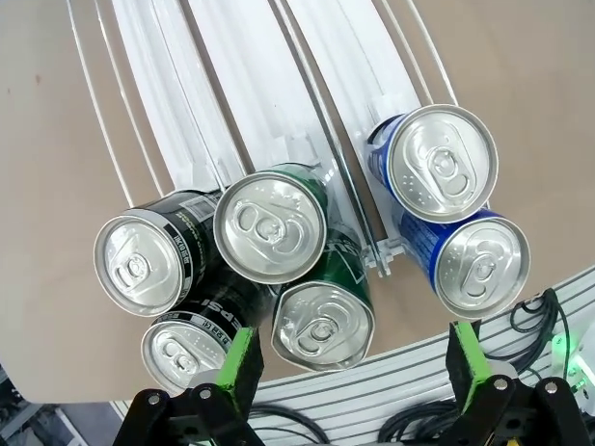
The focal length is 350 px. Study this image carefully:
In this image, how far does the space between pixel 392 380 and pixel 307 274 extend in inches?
16.21

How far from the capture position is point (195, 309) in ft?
0.568

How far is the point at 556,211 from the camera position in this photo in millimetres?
269

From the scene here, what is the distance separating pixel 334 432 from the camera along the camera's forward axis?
52.1 centimetres

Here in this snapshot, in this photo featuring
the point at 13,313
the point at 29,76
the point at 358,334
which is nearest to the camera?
the point at 358,334

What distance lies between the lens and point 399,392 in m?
0.490

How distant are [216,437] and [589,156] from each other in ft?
1.222

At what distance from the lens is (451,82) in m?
0.258

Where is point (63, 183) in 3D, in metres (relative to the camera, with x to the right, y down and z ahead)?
(-0.253, -0.043, 0.319)

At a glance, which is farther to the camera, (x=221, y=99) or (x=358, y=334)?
(x=221, y=99)

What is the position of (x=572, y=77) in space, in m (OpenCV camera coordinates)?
(0.261, -0.139, 0.238)

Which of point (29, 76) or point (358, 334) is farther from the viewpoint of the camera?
point (29, 76)

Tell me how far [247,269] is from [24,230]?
0.365 m

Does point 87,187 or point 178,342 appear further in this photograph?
point 87,187

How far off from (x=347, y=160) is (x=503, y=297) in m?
0.165

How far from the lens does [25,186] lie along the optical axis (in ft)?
1.074

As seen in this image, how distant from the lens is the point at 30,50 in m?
0.290

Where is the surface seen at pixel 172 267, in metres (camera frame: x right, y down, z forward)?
(-0.059, 0.021, 0.158)

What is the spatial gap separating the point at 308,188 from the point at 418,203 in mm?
47

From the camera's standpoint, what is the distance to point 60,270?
13.56 inches

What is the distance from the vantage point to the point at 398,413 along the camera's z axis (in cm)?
49.7

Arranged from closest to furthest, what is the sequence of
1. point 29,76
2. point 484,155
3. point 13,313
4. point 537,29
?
point 484,155 → point 537,29 → point 29,76 → point 13,313

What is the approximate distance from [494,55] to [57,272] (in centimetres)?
51.0
